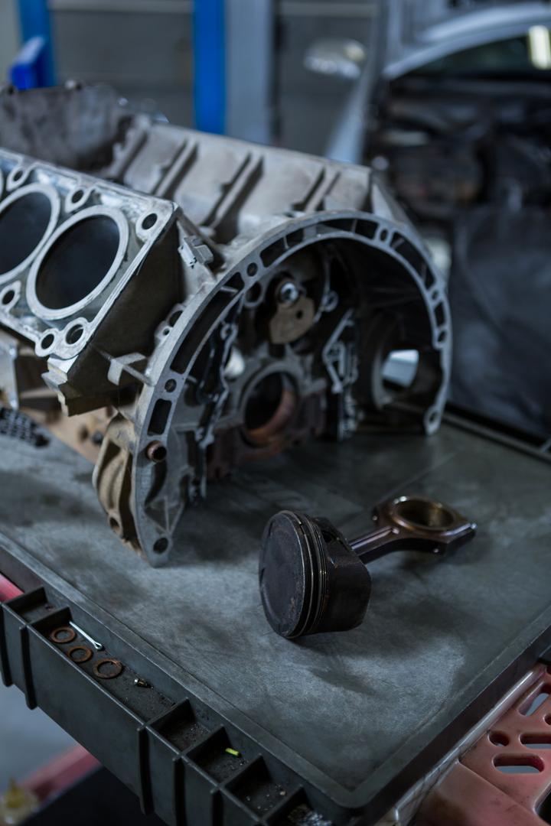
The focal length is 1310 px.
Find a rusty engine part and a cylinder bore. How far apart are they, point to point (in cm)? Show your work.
Rusty engine part: at (338, 564), depth ~ 99.1 cm
Cylinder bore: at (78, 261), depth ~ 112.3 cm
Offset across the image ~ 32.8 cm
Depth offset = 112.3 - 99.1 = 13.2 cm
Distance = sqrt(offset across the image**2 + depth offset**2) = sqrt(32.8**2 + 13.2**2) = 35.4 cm
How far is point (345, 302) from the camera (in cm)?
128.2
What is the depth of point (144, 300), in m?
1.058
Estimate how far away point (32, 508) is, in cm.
118.7
